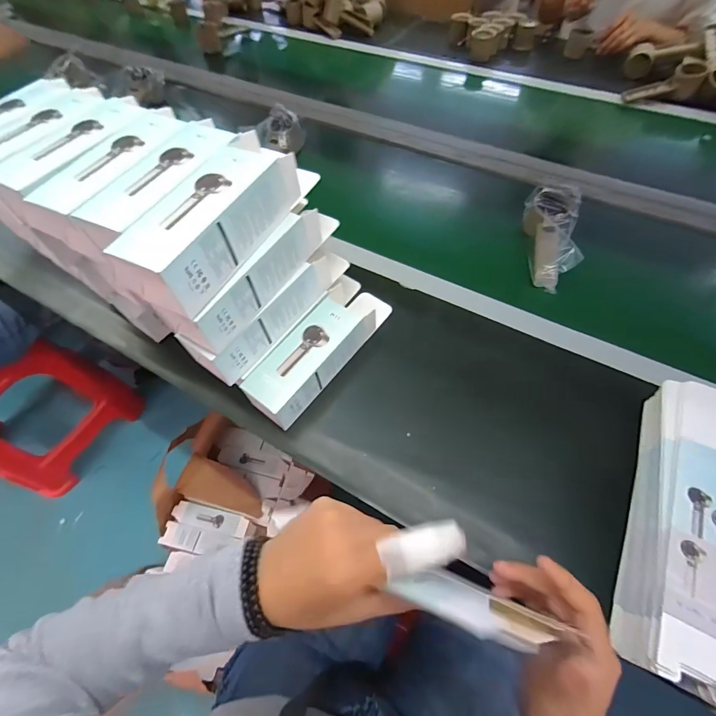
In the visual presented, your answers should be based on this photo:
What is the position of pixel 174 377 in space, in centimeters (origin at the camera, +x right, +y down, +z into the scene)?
(-24.5, 2.7, 48.7)

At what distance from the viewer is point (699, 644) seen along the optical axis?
0.924ft

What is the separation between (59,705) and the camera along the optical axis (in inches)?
8.98

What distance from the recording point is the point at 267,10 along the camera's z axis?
1.25m

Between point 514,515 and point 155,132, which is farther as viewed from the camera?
point 514,515

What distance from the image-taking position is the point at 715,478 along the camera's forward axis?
333 millimetres

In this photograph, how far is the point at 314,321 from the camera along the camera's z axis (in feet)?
1.52

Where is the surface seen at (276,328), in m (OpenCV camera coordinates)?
(-0.098, -0.036, 0.439)

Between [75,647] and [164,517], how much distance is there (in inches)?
34.29

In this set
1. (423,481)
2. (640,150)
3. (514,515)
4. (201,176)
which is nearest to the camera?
(201,176)

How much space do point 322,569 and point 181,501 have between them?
3.363 feet

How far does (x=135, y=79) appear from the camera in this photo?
2.773 ft

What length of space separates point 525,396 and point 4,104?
733mm

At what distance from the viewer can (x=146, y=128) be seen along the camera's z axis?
38.1 centimetres

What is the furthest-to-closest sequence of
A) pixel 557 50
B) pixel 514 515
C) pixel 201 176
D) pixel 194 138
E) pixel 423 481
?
pixel 557 50 > pixel 423 481 > pixel 514 515 > pixel 194 138 > pixel 201 176

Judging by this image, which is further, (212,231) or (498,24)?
(498,24)

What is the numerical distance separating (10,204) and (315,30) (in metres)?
1.18

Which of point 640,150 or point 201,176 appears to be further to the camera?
point 640,150

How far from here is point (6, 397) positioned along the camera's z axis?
1237mm

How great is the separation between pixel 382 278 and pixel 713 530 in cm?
46.8

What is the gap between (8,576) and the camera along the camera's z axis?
4.628ft

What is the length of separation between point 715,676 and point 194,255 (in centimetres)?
51.4

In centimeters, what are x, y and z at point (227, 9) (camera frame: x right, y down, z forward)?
(-42.9, -114.8, 120.0)
